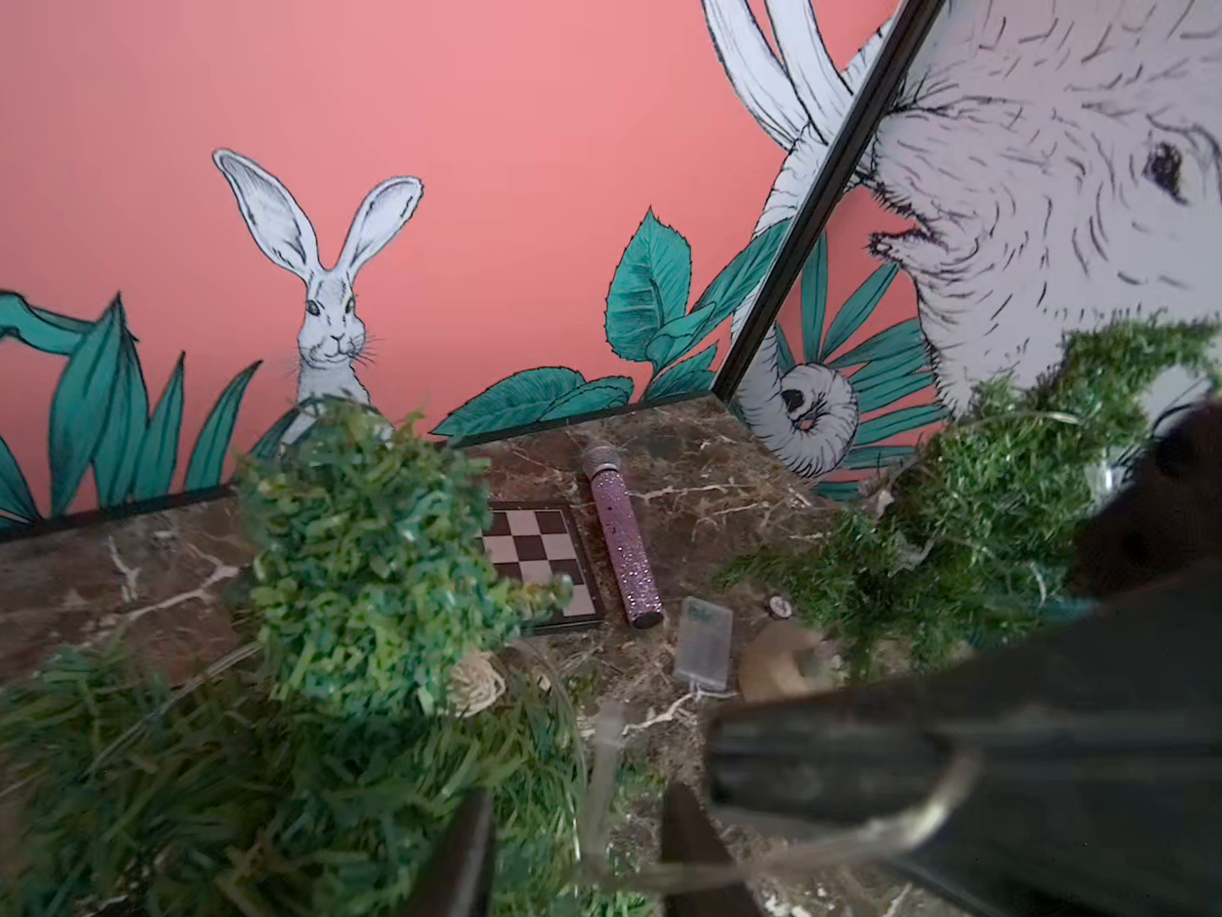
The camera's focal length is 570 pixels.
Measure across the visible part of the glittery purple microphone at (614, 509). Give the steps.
Physical size ~ 22.5 cm
Opposite edges: (596, 445), (649, 627)
Size in pixels = sqrt((649 - 596)**2 + (627 - 445)**2) = 190 px
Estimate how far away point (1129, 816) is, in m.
0.063
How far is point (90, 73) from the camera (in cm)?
35.9
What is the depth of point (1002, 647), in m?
0.076
